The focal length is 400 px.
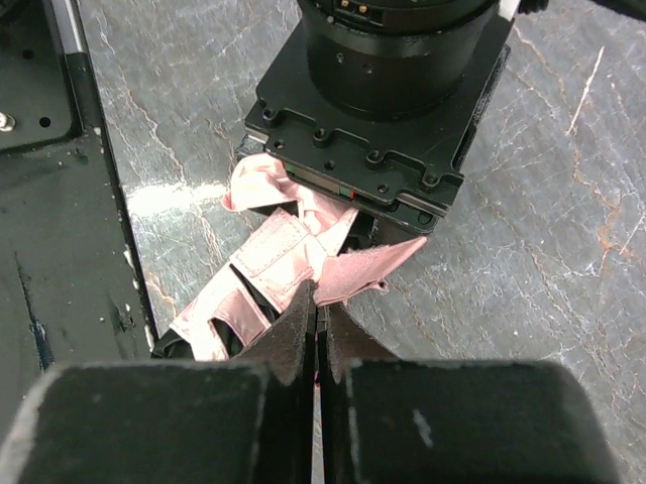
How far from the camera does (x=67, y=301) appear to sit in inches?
8.95

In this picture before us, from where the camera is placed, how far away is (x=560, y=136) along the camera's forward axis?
0.266 meters

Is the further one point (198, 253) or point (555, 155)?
point (555, 155)

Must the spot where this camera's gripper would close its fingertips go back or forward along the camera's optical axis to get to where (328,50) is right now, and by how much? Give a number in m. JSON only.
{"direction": "back", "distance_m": 0.034}

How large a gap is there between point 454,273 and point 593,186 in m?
0.116

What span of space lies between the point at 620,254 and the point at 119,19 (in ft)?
1.178

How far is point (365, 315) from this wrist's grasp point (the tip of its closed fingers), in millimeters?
106

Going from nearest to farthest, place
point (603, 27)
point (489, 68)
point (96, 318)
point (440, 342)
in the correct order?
point (489, 68) → point (96, 318) → point (440, 342) → point (603, 27)

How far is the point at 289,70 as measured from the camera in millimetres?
142

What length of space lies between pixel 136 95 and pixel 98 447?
0.828 ft

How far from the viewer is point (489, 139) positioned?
26.1cm

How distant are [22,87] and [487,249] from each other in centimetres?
29.6

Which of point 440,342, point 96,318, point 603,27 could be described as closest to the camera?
point 96,318

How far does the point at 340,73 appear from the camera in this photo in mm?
120

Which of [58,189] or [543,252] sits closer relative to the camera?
[58,189]

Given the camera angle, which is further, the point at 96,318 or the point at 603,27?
the point at 603,27

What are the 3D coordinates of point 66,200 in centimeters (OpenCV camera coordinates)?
(-15.0, -2.5, 23.0)

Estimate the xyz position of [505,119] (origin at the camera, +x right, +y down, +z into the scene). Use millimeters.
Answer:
(123, -83, 262)

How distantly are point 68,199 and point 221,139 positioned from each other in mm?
96

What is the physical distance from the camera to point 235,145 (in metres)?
0.243

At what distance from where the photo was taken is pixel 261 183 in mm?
155

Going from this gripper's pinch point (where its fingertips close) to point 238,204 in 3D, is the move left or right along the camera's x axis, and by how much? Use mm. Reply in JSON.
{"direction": "left", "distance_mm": 33}

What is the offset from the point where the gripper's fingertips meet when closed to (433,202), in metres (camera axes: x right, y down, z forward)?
(0.039, -0.031, -0.018)

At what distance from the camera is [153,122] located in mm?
239

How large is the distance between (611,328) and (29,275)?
36.8 cm

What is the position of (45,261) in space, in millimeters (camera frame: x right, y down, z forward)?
(-159, 11, 227)

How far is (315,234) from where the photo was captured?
0.525 ft
